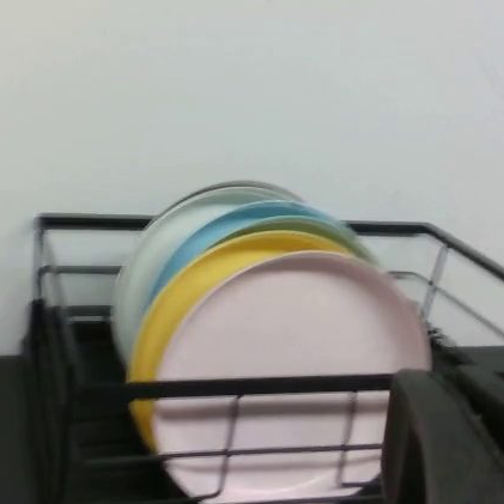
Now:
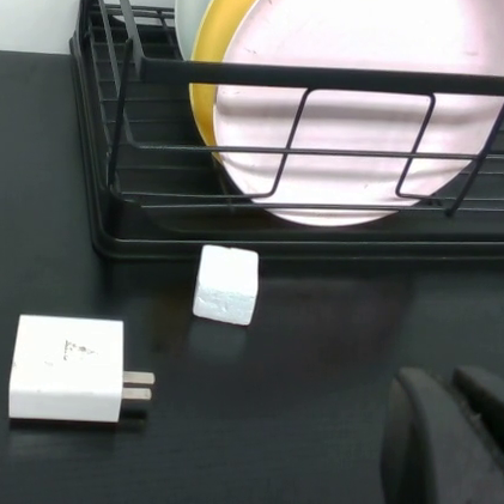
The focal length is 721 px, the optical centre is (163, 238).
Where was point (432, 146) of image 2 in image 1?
[362, 435]
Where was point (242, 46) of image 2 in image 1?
[174, 359]
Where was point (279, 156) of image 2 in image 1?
[221, 456]
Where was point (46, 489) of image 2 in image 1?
out of view
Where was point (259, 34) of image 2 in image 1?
[188, 348]
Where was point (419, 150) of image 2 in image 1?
[350, 441]
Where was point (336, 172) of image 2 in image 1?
[277, 467]
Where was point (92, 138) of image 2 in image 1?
[42, 446]
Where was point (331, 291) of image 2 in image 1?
out of view
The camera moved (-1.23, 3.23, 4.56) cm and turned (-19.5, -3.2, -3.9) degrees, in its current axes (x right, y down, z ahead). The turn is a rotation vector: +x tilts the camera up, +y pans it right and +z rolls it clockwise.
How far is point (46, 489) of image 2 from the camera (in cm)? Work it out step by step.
Same point in image 1: out of view, so can't triangulate
Estimated depth ≈ 32.6 cm
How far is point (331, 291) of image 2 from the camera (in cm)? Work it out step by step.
Same point in image 1: out of view, so can't triangulate
Estimated depth ≈ 45.8 cm
